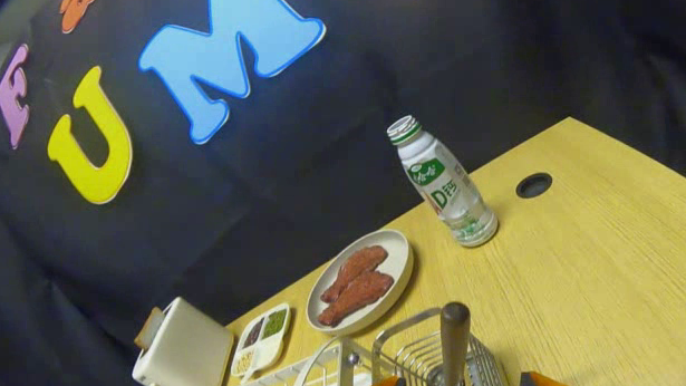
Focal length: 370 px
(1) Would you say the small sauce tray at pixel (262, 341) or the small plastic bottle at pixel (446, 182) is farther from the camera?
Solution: small sauce tray
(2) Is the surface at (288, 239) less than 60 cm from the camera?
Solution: no
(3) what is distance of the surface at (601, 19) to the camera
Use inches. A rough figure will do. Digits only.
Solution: 19
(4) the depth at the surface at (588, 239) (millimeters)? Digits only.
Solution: 297
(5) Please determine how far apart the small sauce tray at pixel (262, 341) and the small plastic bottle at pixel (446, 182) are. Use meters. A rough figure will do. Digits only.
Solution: 0.45
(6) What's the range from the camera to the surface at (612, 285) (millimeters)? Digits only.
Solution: 232
